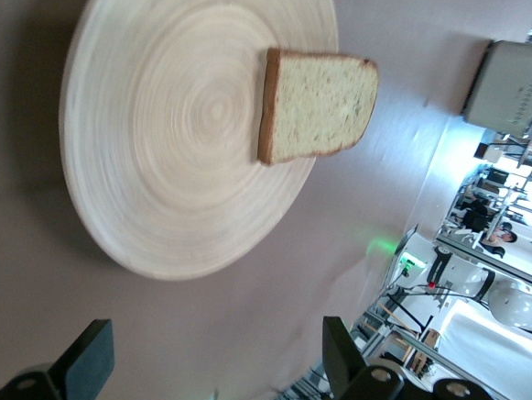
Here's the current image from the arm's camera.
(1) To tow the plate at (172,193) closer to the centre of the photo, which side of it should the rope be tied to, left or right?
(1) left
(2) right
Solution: (2)
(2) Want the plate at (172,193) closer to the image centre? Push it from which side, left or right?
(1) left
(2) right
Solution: (1)
